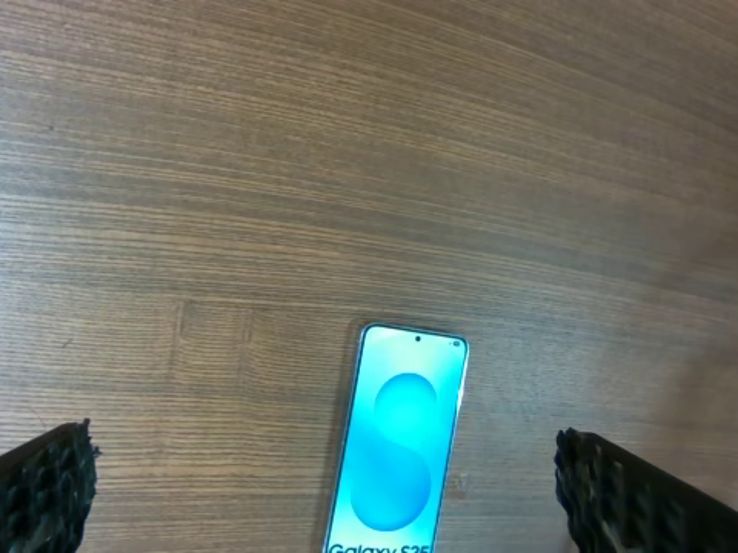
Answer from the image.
[request] From where this photo was taken, how far away is the spot at pixel (113,470)? Measure in centimetres. Number only.
[reply] 24.6
[request] From where this photo was taken, how far away is the spot at pixel (731,142)? Measure in centimetres. Number only.
[reply] 40.5
[request] From where this photo was taken, how far away is the spot at pixel (571,217)? Measure in centimetres. Number only.
[reply] 35.0
[request] From where this photo was taken, how far away is the spot at pixel (548,142)? Measure in centimetres. Number only.
[reply] 34.2
[request] From where this photo was taken, how far away is the spot at pixel (283,490)? Measure in centimetres. Number only.
[reply] 27.9
[request] From where this photo was taken, how far away is the spot at pixel (397,430)? Measure in centimetres. Number only.
[reply] 29.5
